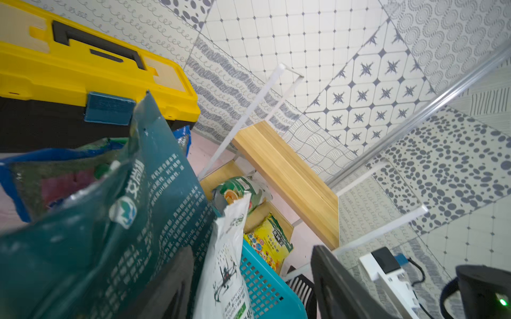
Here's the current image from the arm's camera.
> To grab the teal basket at pixel 275,301, do I steer left or right? Answer in JSON.
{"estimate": "right"}
> In the direction the gripper is pointing, how far off is the teal basket at pixel 275,301 in metres? Answer in JSON.
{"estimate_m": 0.125}
> how far up or down should you move the gripper, in its own frame, to line up on the teal basket at pixel 275,301 in metres? Answer in JSON. Count down as positive.
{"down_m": 0.303}
